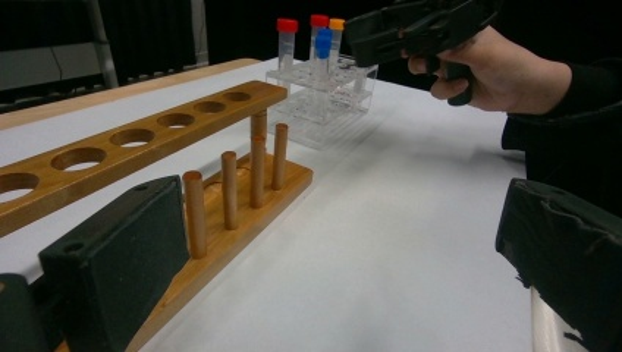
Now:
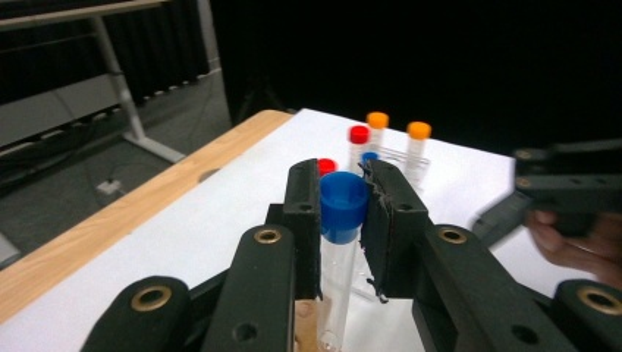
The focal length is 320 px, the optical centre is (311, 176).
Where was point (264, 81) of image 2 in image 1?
hidden
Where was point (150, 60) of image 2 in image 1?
[137, 42]
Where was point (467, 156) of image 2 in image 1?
[412, 93]
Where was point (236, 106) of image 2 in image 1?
hidden
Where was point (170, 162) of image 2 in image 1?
hidden
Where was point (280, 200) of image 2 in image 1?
hidden
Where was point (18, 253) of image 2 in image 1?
out of view
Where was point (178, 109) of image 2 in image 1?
hidden
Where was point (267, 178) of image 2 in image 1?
hidden
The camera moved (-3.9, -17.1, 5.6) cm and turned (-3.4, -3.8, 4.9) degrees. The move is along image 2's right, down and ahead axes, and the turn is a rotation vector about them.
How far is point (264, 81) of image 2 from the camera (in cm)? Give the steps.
In image 1: hidden, so can't triangulate
Estimated depth: about 137.4 cm
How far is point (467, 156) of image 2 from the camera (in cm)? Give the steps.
In image 1: (412, 93)
Lens distortion: small
Corrected for the turn = (412, 93) rotated by (3.4, 3.8, -4.9) degrees = (429, 61)
Disparity in y = 61 - 156 = -95 px
Pixels from centre = 61 - 176 = -115 px
Depth = (focal length * move down - pixels from centre * move ahead) / disparity = (320 * (-17.1) - (-115) * 5.6) / (-95) = (-5472 - (-644)) / (-95) = -4828 / (-95) = 50.8 cm
